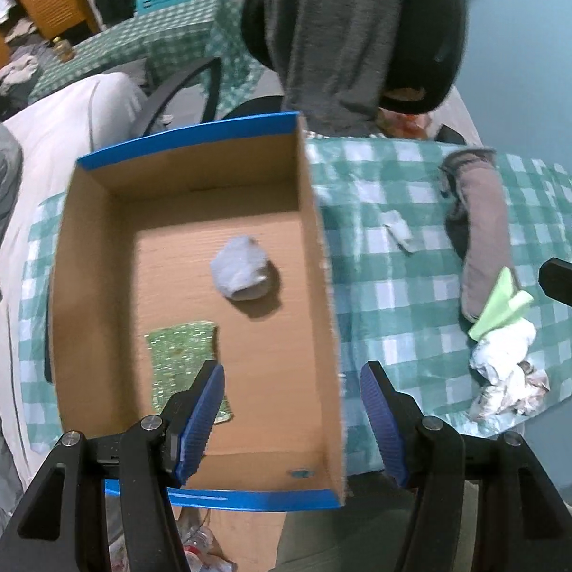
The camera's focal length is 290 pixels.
If this photo were flipped top-to-bottom, on which side would the open cardboard box seen at (x=198, y=184) appear, right or left? Left
If the picture stays fixed, which way must the frame move to put the open cardboard box seen at (x=198, y=184) in the centre, right or left? Left
